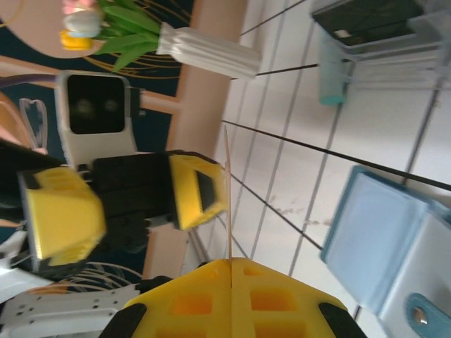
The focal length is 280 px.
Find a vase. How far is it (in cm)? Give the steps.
Position in the image: (230, 59)
Edge pixels: (159, 38), (259, 66)
Span in pixels = √((259 − 159)² + (66 − 38)²) = 104 px
Physical span ≈ 18.3 cm
Depth = focal length × physical span ÷ span in pixels = 280 × 18.3 ÷ 104 = 49.3 cm
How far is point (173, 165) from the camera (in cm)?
21.2
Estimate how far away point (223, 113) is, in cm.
68.2
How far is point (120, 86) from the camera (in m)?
0.20
